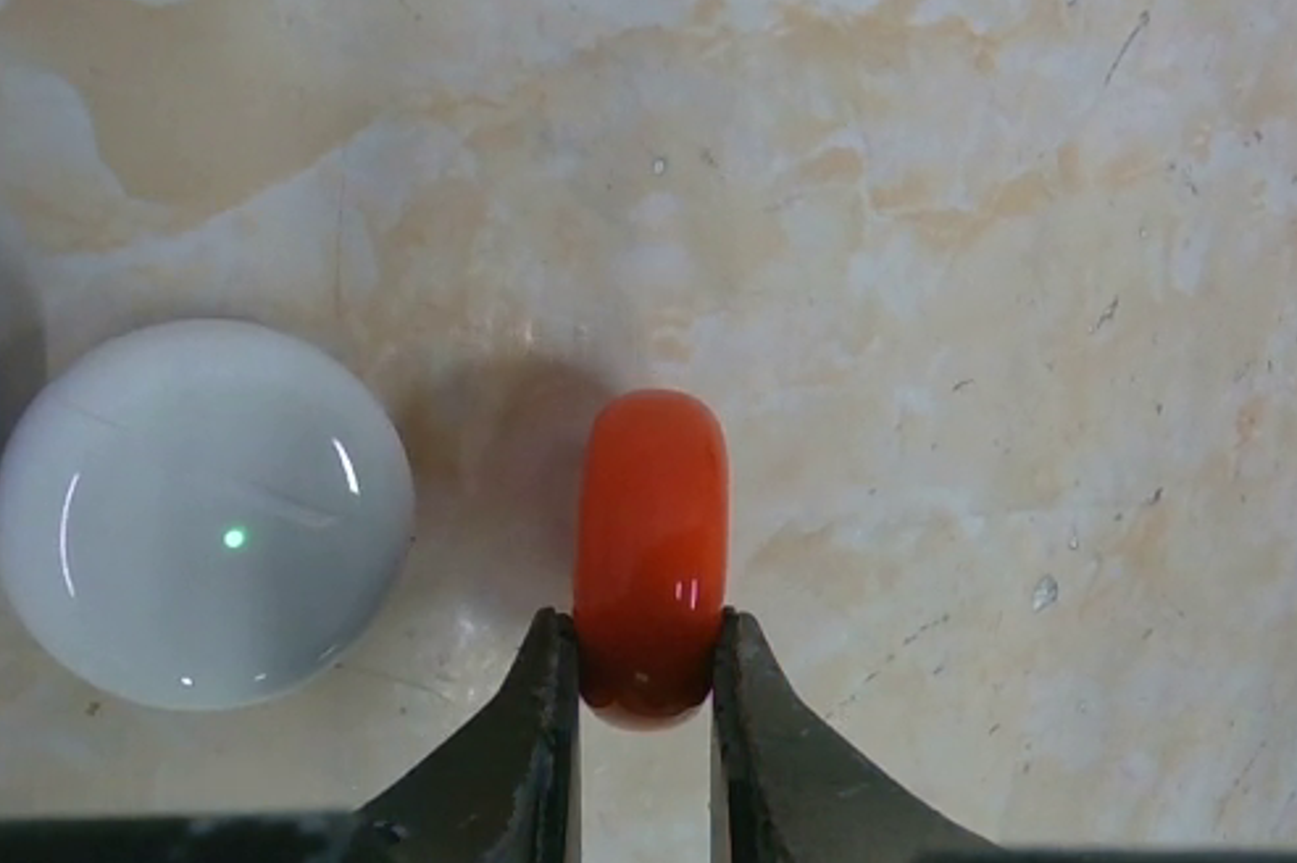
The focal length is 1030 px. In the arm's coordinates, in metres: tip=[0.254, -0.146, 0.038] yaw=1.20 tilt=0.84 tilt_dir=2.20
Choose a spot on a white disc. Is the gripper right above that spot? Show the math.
White disc: at (206, 490)
Spot straight below the gripper: (571, 594)
Offset right in the image ≈ -0.058 m
Offset up in the image ≈ 0.028 m
Image right, in the arm's axes = (cos(yaw), sin(yaw)) = (cos(1.20), sin(1.20)) = (0.362, 0.932)
Image up, in the arm's axes = (-sin(yaw), cos(yaw)) = (-0.932, 0.362)
Move = offset right × image right + offset up × image up = -0.058 × (0.362, 0.932) + 0.028 × (-0.932, 0.362) = (-0.047, -0.044) m
New position = tip + move = (0.254, -0.146) + (-0.047, -0.044) = (0.207, -0.190) m
Length of the move = √((-0.047)² + (-0.044)²) = 0.064 m
Lined up (within 0.02 m)? 0.064 ≥ 0.02, so no
